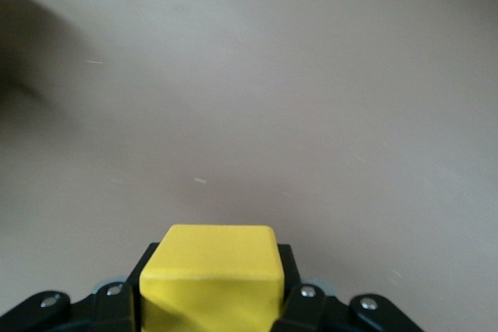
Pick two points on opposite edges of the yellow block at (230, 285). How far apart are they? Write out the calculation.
Actual span ~ 5.0 cm
Edge pixels: (139, 285), (283, 285)
Apparent span = 283 - 139 = 144 px
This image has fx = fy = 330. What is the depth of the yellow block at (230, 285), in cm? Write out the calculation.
Distance = focal length * actual span / apparent span = 330 * 5.0 / 144 = 11.5 cm
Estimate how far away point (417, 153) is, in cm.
38.9
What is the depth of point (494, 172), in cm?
38.8
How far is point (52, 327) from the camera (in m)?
0.102
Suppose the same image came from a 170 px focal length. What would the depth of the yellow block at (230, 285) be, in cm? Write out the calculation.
Distance = focal length * actual span / apparent span = 170 * 5.0 / 144 = 5.9 cm
